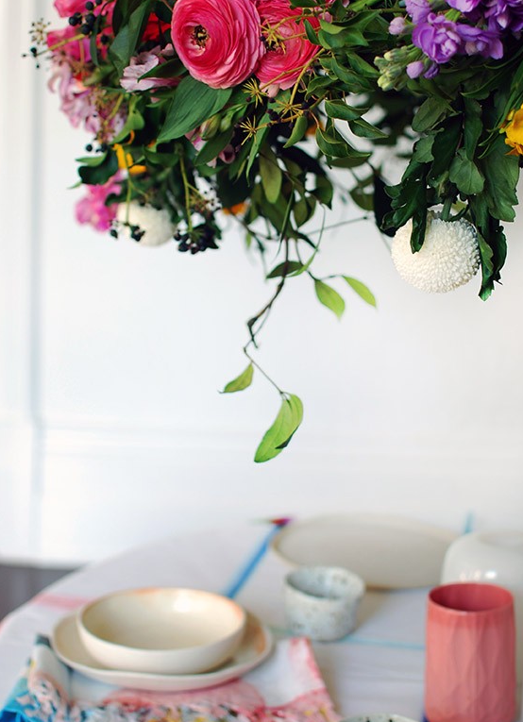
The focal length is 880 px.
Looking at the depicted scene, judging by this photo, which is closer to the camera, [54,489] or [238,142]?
[238,142]

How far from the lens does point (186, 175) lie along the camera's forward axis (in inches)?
39.8

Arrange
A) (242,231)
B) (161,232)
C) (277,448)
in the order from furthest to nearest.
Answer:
(242,231) → (161,232) → (277,448)

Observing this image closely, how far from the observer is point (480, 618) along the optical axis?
0.87 m

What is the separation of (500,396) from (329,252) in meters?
0.56

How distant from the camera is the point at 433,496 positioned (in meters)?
2.24

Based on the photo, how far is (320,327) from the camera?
7.38 ft

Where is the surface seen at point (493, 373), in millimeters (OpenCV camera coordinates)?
(573, 30, 2164)

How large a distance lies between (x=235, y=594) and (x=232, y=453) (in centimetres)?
104

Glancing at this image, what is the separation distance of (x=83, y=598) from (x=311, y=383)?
1.13m

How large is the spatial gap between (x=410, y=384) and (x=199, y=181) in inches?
40.0

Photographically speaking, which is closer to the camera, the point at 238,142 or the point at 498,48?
the point at 498,48

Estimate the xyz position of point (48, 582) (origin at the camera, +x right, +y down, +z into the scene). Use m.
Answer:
(-0.59, 0.61, 2.43)

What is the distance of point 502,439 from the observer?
7.14 feet

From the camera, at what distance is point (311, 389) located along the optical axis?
7.48ft

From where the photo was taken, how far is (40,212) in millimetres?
2357

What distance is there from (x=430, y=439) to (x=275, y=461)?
40cm

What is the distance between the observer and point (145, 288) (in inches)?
91.1

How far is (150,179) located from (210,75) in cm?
33

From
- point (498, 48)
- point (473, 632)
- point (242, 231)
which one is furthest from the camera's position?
point (242, 231)

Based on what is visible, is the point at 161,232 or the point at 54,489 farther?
the point at 54,489

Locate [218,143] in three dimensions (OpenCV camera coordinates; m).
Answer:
(-0.04, -0.20, 0.80)

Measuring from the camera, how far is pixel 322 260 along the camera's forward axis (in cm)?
223
